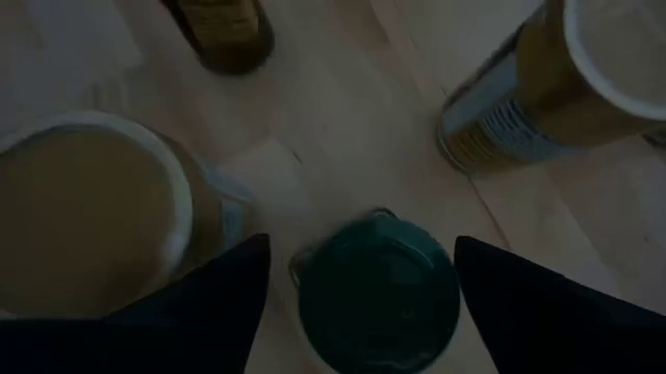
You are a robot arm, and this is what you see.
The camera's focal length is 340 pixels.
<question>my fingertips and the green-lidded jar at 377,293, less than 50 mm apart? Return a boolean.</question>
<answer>true</answer>
